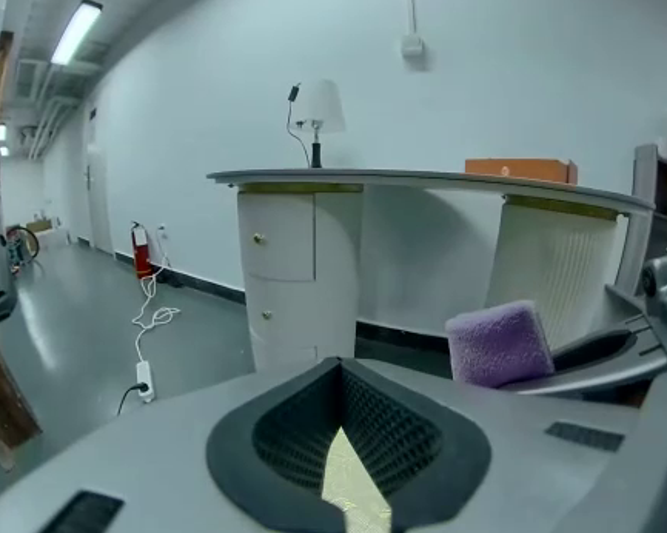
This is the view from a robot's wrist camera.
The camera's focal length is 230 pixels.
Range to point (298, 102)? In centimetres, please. 72.0cm
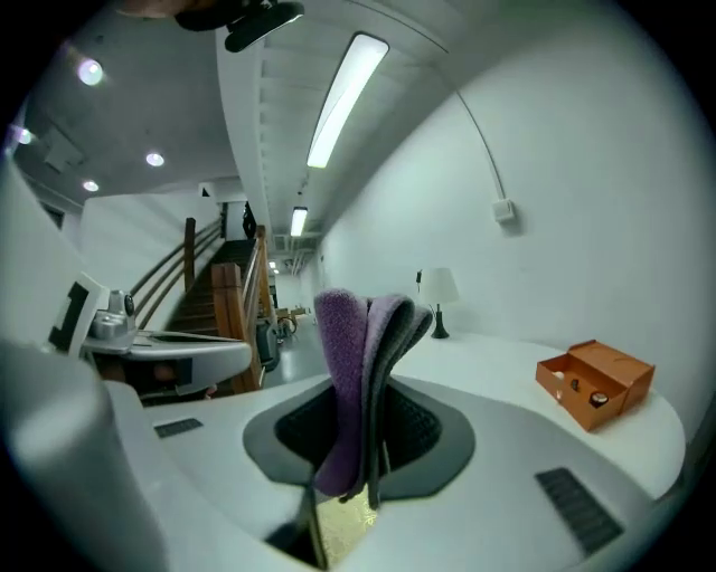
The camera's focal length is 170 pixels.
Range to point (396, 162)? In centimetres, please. 112.4cm
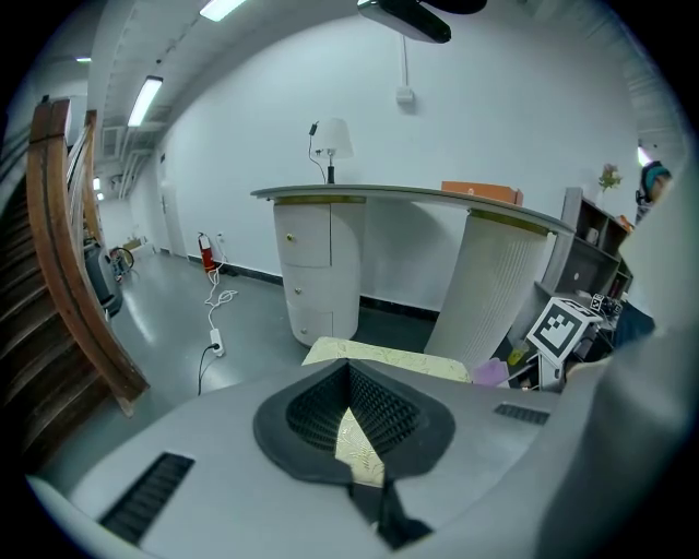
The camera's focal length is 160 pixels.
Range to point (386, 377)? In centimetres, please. 8.4cm
